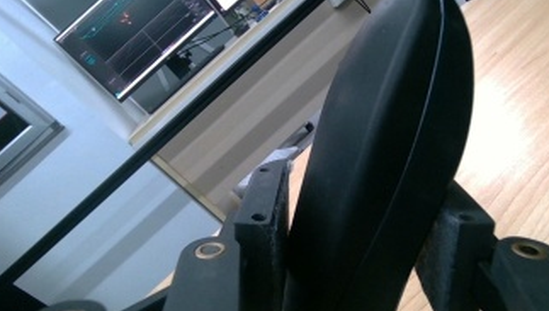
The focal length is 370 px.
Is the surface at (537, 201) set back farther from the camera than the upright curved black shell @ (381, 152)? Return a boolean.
true
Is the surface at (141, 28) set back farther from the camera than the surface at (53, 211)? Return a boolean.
true
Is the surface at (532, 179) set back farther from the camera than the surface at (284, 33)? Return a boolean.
false
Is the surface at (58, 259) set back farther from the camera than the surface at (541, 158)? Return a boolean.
true
